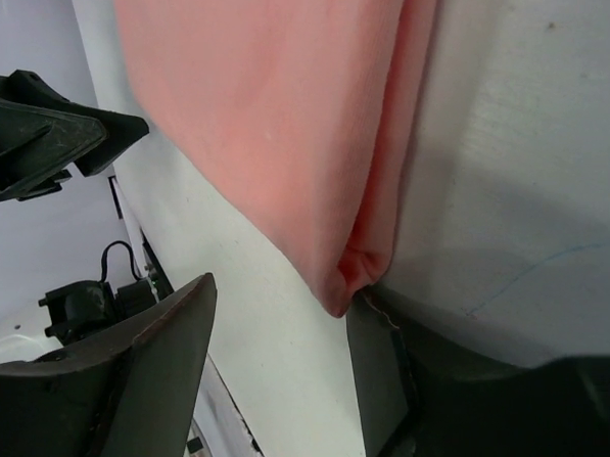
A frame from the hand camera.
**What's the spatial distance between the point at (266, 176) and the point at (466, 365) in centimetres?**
10.5 centimetres

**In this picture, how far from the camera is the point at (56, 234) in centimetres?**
77.8 centimetres

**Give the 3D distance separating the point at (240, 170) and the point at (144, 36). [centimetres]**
11.4 centimetres

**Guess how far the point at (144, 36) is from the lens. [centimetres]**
22.2 centimetres

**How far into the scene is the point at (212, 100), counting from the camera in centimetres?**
17.8 centimetres

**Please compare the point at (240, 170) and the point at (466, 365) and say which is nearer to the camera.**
The point at (466, 365)

